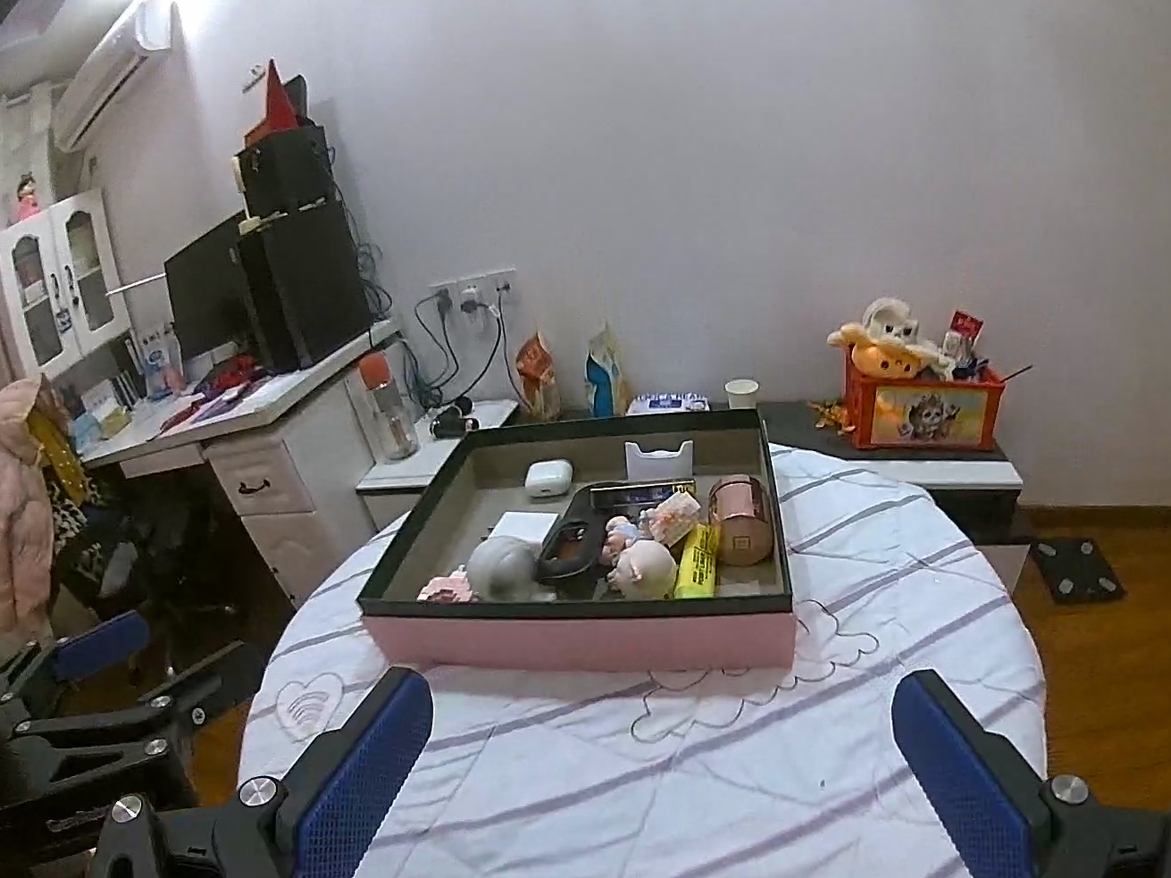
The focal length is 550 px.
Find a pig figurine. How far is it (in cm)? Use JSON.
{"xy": [644, 570], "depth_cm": 34.8}
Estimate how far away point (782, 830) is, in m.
0.24
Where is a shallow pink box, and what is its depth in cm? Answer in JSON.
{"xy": [580, 635], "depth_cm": 32.4}
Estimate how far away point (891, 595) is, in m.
0.35
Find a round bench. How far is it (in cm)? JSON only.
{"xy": [669, 845], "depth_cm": 23.9}
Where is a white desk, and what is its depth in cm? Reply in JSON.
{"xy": [268, 460], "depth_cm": 96.3}
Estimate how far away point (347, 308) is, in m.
1.15
